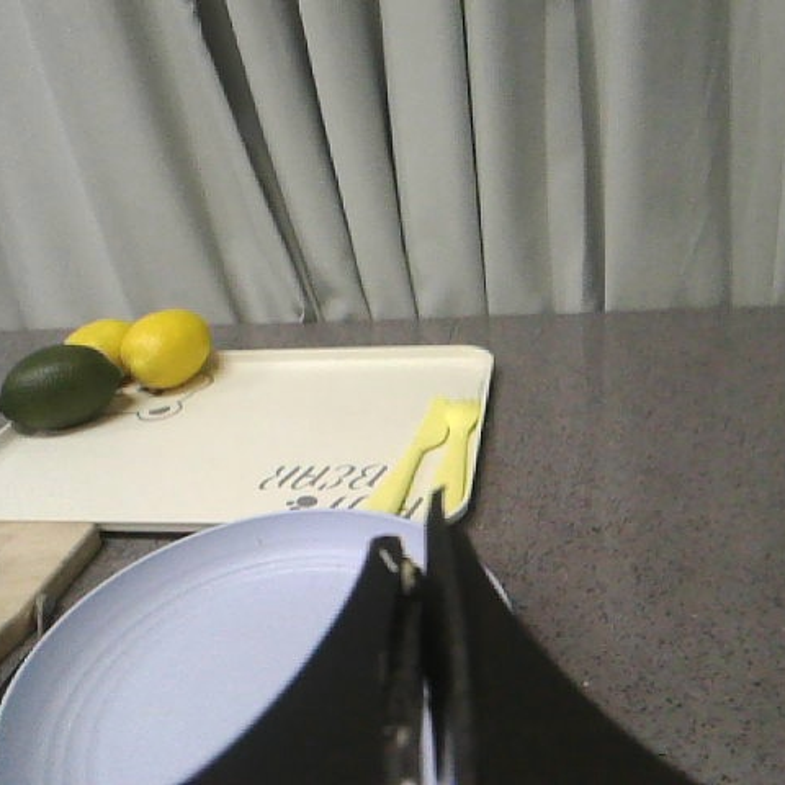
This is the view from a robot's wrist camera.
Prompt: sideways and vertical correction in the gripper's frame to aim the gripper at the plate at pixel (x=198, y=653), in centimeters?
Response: 10.7 to the left, then 19.9 down

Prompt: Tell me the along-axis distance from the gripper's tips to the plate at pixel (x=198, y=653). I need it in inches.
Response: 9.0

